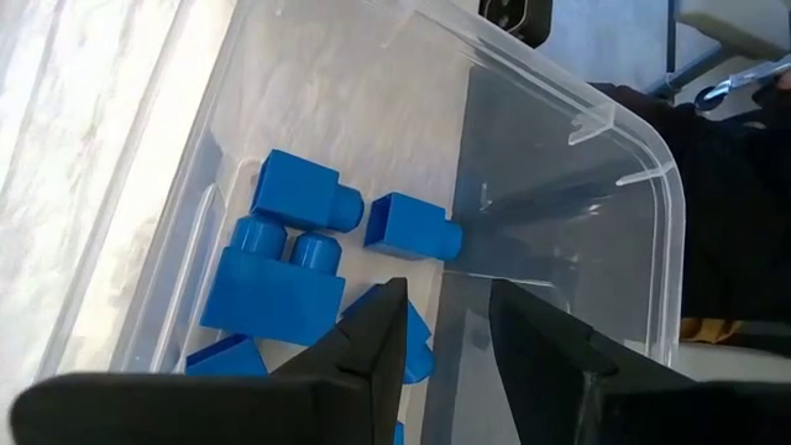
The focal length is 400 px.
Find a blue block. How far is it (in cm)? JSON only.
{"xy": [300, 197], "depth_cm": 20.4}
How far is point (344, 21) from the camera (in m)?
0.267
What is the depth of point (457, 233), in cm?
25.4
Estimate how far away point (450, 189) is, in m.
0.295
